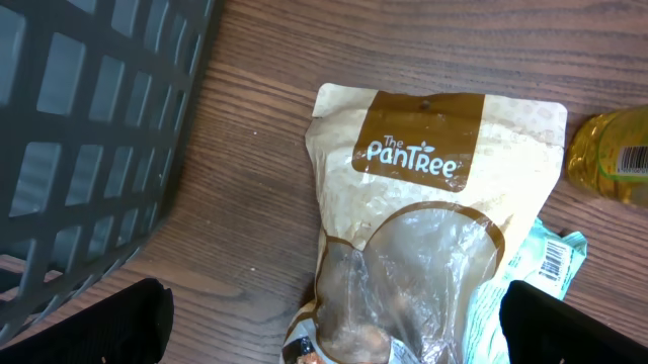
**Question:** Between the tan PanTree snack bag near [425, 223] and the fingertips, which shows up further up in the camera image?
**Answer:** the tan PanTree snack bag near [425, 223]

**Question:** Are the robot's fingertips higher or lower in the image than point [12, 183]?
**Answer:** lower

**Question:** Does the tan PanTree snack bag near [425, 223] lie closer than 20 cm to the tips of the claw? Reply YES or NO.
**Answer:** YES

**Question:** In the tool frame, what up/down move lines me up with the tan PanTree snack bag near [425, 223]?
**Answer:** down by 3.5 cm

